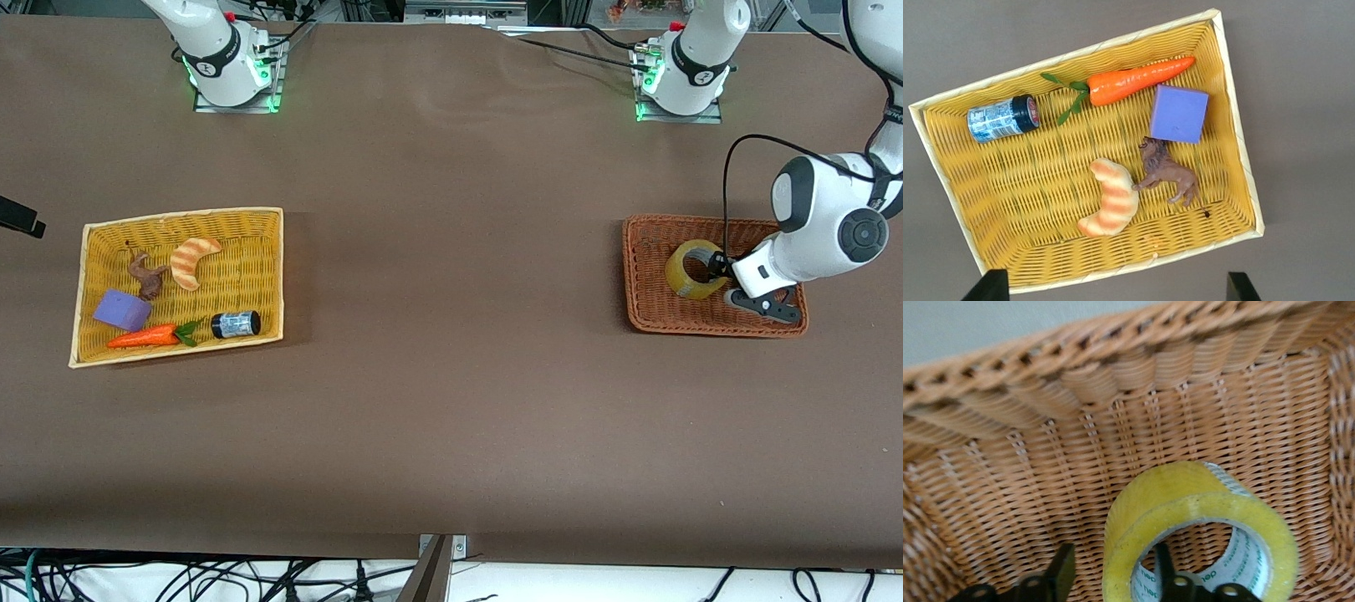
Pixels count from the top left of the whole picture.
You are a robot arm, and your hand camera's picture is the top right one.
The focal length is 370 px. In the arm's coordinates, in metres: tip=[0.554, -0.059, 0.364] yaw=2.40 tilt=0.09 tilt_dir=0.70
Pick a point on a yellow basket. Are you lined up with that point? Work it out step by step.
Yellow basket: pixel (943, 163)
Where the gripper would land: (1138, 135)
Offset right in the image ≈ -0.250 m
Offset up in the image ≈ -0.025 m
Image right, in the arm's axes = (cos(yaw), sin(yaw)) = (cos(2.40), sin(2.40)) = (-0.737, 0.675)
Image up, in the arm's axes = (-sin(yaw), cos(yaw)) = (-0.675, -0.737)
Move = offset right × image right + offset up × image up = -0.250 × (-0.737, 0.675) + (-0.025) × (-0.675, -0.737) = (0.201, -0.150) m
Target = tip + move = (0.554, -0.059) + (0.201, -0.150) = (0.755, -0.209) m
Distance to move = √(0.201² + (-0.150)²) = 0.251 m
Lined up (within 0.02 m)? 0.251 ≥ 0.02, so no
